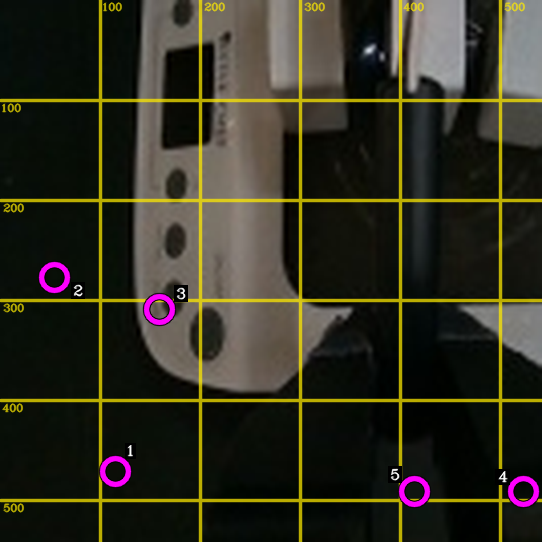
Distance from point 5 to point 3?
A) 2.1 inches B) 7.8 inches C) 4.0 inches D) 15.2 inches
C)
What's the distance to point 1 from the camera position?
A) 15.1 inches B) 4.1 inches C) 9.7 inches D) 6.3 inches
C)
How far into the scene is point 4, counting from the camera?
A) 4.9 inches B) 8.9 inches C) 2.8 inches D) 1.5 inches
C)
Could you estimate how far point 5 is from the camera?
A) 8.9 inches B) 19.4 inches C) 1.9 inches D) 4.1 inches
A)
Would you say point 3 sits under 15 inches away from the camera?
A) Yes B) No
A)
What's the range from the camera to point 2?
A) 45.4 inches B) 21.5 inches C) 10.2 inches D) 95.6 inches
C)
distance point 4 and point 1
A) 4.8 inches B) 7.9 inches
B)
